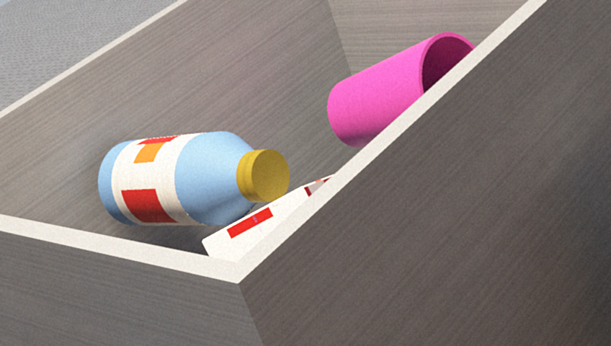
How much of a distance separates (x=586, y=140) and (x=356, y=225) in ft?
0.627

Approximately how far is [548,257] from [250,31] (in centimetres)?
32.1

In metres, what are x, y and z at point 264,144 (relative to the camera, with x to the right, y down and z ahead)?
(-0.031, -0.022, 0.772)

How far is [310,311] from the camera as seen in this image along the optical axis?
38.6cm

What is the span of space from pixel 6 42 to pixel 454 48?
4563mm

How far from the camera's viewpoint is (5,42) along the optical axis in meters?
4.987

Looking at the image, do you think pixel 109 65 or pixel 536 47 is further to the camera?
pixel 109 65

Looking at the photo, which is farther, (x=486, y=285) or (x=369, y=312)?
(x=486, y=285)

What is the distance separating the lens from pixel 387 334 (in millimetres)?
423

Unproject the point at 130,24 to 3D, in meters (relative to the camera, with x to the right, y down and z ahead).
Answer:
(-0.785, -0.666, 4.556)

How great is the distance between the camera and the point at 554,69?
19.95 inches

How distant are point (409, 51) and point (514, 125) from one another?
0.722ft

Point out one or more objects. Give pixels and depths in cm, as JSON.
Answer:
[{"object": "bottle", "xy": [189, 179], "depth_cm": 58.4}]

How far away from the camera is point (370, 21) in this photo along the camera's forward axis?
2.605ft

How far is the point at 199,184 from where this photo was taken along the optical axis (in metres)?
0.583

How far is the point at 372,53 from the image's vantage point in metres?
0.812

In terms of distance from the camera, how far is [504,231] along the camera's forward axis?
0.484m
